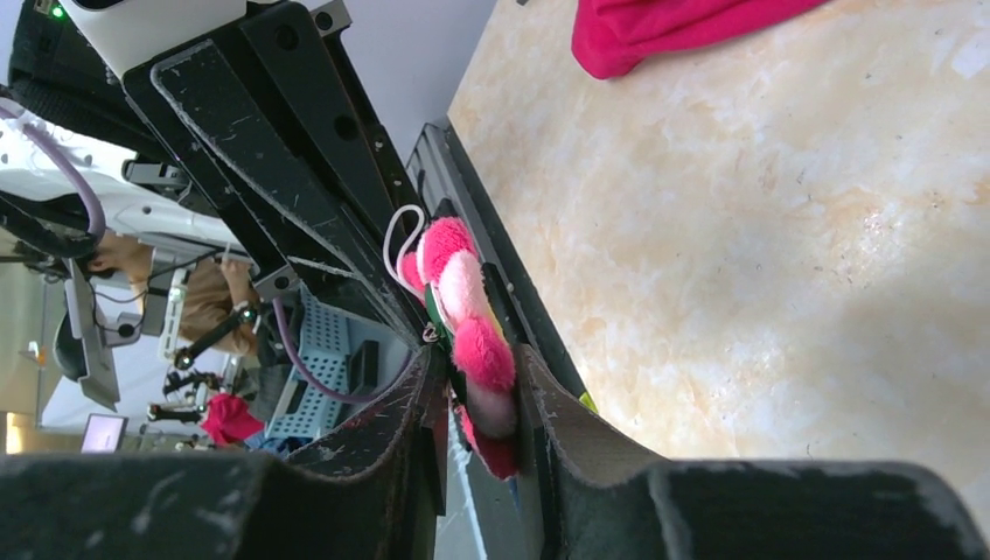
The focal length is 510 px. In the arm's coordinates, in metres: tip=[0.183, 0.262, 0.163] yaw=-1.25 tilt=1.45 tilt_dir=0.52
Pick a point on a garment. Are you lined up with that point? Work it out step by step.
Garment: at (627, 29)
Spot straight below the gripper: (781, 416)
Offset right in the image ≈ -0.016 m
Offset up in the image ≈ 0.253 m
Image right, in the arm's axes = (cos(yaw), sin(yaw)) = (cos(-1.25), sin(-1.25)) = (0.315, -0.949)
Image up, in the arm's axes = (-sin(yaw), cos(yaw)) = (0.949, 0.315)
Move = offset right × image right + offset up × image up = -0.016 × (0.315, -0.949) + 0.253 × (0.949, 0.315) = (0.235, 0.095) m
Goal = tip + move = (0.183, 0.262) + (0.235, 0.095) = (0.418, 0.357) m
Length of the move = √(0.235² + 0.095²) = 0.253 m
Lined up (within 0.02 m)? 0.253 ≥ 0.02, so no
